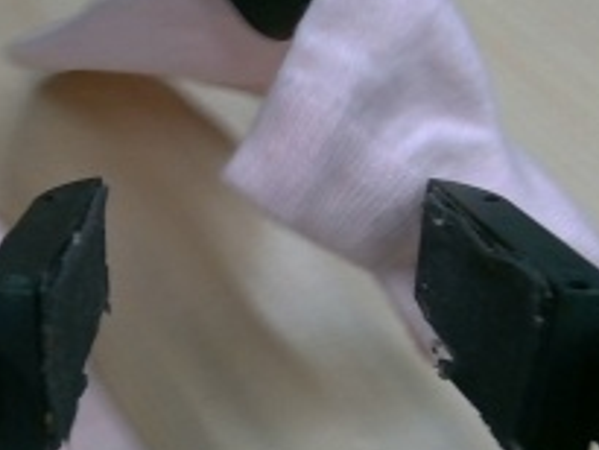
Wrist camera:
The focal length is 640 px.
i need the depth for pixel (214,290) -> 17.0 cm
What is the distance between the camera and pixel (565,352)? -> 7.2 cm
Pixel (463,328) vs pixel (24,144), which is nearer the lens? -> pixel (463,328)
